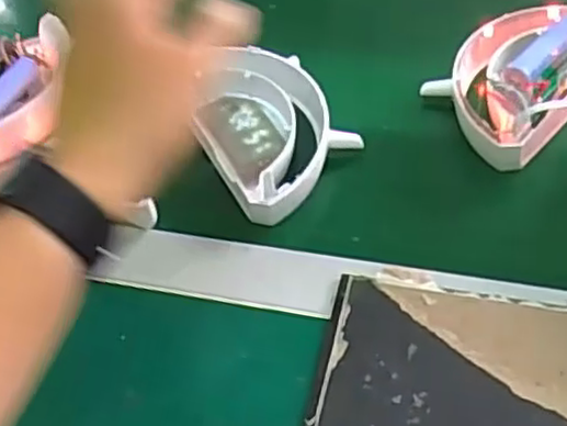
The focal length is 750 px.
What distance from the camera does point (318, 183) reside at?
50.0cm

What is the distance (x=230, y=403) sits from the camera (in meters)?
0.388

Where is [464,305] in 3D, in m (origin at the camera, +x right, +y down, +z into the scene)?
(0.097, 0.049, 0.400)

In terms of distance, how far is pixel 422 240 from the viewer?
49.8 cm

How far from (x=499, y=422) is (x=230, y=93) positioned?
0.934ft

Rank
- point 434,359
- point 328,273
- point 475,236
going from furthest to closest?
point 475,236 > point 328,273 > point 434,359

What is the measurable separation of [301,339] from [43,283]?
14.9cm

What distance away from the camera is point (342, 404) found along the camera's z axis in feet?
1.228

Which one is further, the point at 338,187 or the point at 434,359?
the point at 338,187

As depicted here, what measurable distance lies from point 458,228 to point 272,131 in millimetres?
140

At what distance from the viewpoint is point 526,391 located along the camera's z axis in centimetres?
36.6

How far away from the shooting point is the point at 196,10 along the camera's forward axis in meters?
0.358

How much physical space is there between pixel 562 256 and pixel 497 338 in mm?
124

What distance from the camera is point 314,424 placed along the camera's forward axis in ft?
1.214

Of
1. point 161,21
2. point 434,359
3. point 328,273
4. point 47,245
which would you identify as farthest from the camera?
point 328,273

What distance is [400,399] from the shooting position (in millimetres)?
371

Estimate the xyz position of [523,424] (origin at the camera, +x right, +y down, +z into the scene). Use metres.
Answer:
(0.115, 0.101, 0.358)

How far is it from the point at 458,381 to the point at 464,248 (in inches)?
5.49

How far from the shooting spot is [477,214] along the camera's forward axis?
49.7 cm

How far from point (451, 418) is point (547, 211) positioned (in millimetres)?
184

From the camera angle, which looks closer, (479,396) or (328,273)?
(479,396)

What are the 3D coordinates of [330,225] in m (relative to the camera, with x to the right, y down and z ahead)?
(0.031, 0.008, 0.498)

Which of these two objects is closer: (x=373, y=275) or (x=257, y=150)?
(x=373, y=275)
